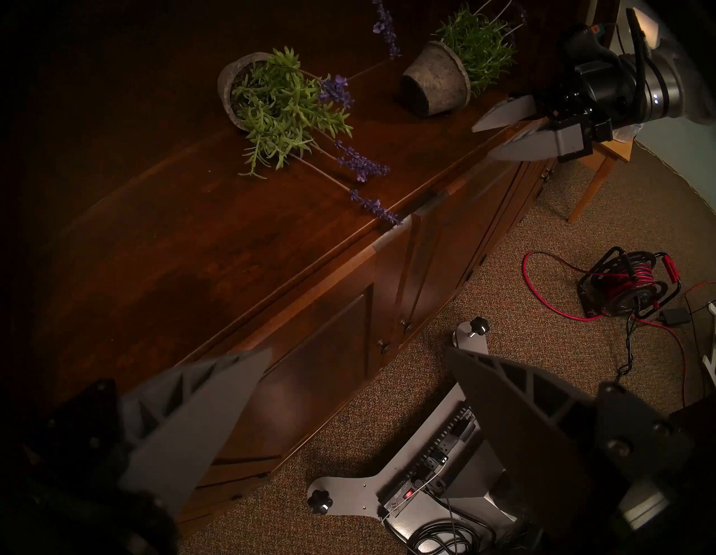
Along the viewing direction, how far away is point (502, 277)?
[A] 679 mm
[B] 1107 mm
[B] 1107 mm

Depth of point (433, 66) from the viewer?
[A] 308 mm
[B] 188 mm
[A] 308 mm

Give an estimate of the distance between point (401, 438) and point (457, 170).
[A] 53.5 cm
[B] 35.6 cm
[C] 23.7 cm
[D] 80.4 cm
[D] 80.4 cm

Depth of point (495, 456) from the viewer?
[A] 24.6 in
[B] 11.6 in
[A] 24.6 in

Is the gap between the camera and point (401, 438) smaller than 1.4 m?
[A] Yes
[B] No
[A] Yes

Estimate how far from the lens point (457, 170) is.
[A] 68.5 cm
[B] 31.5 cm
[B] 31.5 cm

